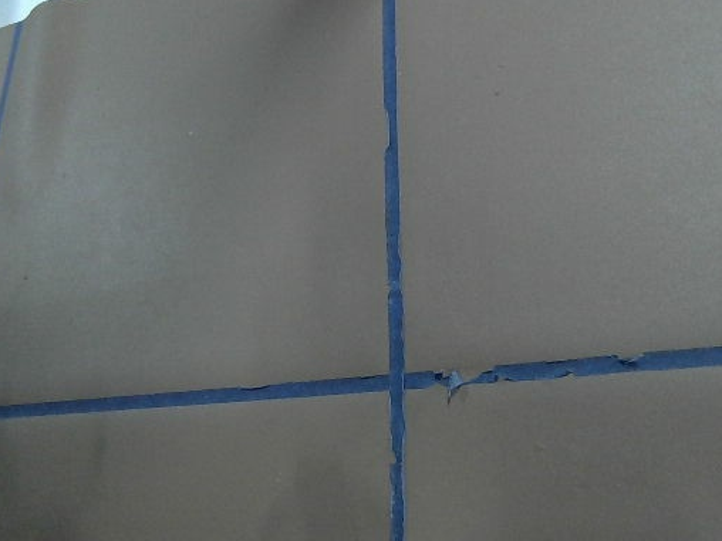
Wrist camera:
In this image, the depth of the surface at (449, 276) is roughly 40.1 centimeters.
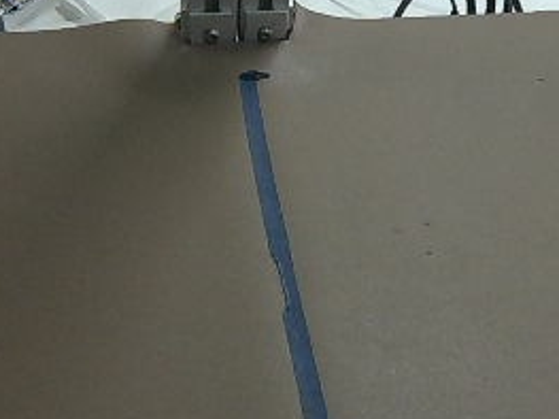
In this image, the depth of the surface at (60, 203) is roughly 51.8 centimeters.
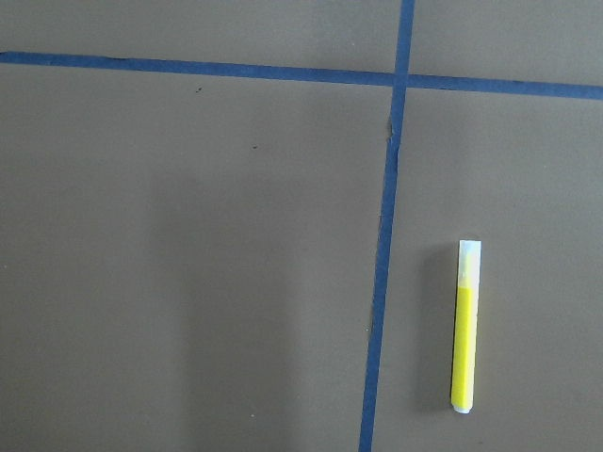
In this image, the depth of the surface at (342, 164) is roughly 34.5 centimeters.
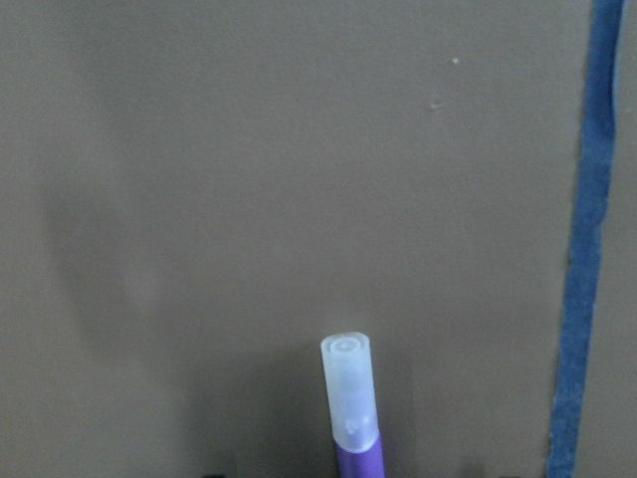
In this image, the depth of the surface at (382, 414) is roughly 16.0 centimeters.
